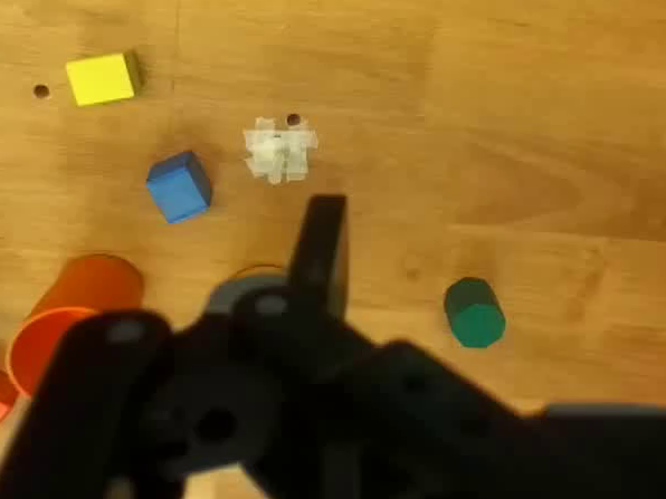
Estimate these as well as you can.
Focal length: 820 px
Query: If a spotlight sweeping sideways lit the blue block at (181, 185) first and then the green block at (473, 313), which way was it moving, left or right?
[A] right
[B] left
Result: [A] right
Query: Between the blue block at (181, 185) and the image centre, which has the larger pixel x-coordinate, the centre or the object?
[A] the object
[B] the centre
Result: [B] the centre
Query: Suppose the green block at (473, 313) is moved to where the yellow block at (104, 79) now sits. Which way does it go in the image, left or right?
[A] left
[B] right
Result: [A] left
